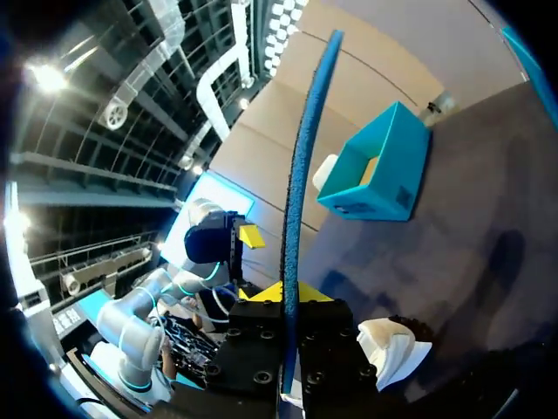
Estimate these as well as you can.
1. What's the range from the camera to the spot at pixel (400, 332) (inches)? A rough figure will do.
Roughly 7 in from the viewpoint.
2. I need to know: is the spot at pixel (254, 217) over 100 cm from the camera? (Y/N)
Y
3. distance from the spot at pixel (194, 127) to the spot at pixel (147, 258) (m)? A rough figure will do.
~5.01 m
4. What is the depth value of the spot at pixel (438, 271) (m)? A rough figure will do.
Estimated at 0.23 m.
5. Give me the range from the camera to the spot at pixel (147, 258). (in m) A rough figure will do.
The spot at pixel (147, 258) sits about 5.19 m away.
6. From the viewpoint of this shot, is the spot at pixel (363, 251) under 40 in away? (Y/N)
Y
